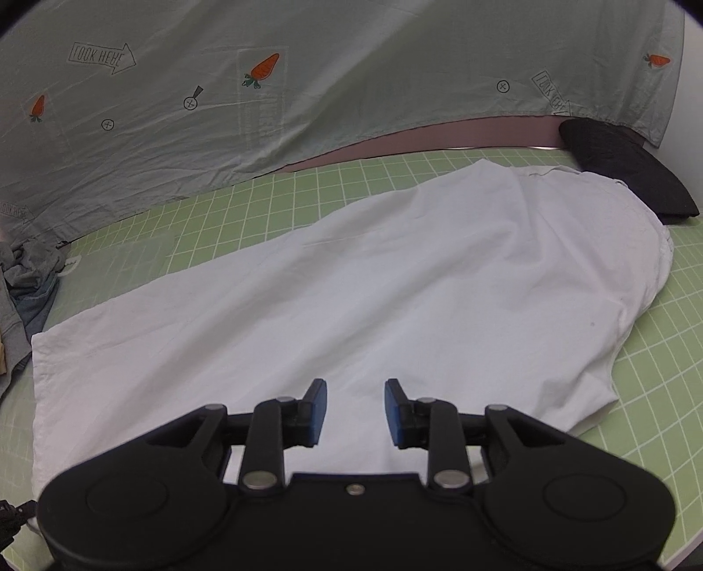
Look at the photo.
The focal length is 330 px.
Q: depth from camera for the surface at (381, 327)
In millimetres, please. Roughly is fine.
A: 299mm.
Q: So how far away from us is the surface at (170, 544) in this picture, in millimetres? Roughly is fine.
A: 34mm.
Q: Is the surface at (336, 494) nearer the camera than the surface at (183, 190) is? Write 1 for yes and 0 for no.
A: 1
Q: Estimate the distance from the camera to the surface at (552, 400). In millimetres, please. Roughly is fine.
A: 216mm.
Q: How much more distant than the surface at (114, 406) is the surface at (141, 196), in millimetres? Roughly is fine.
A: 273mm.
